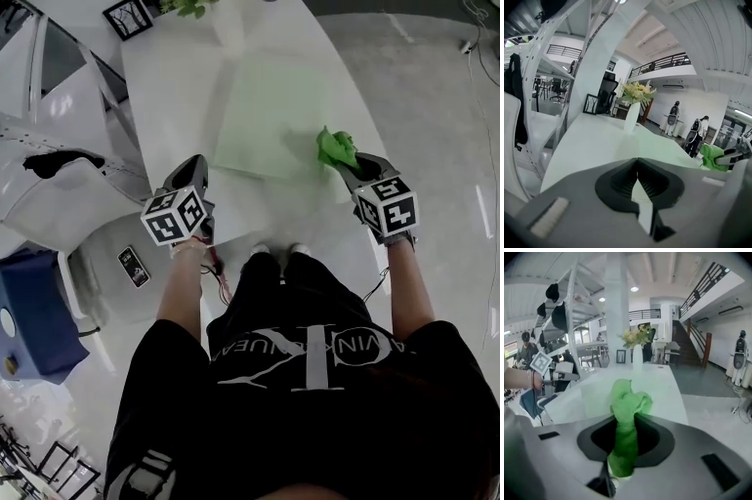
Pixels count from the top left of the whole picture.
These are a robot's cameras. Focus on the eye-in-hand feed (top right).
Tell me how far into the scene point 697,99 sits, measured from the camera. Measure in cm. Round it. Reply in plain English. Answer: The camera sees point 697,99 at a depth of 230 centimeters.
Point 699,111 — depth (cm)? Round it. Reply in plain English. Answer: In camera coordinates, point 699,111 has a depth of 226 centimeters.
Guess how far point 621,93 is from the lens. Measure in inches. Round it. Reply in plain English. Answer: The z-distance from the camera to point 621,93 is 104 inches.
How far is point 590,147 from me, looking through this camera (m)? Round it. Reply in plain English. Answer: In camera coordinates, point 590,147 has a depth of 0.24 meters.
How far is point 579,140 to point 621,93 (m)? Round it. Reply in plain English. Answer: Straight-line distance, point 579,140 to point 621,93: 2.68 meters.
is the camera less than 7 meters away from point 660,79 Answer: yep
